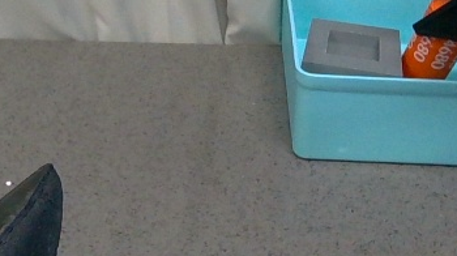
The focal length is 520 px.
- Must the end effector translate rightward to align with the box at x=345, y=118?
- yes
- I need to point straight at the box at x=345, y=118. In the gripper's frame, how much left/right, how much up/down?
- right by 95 millimeters, down by 186 millimeters
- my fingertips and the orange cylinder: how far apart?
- approximately 429 millimeters
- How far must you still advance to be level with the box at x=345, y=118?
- approximately 296 millimeters
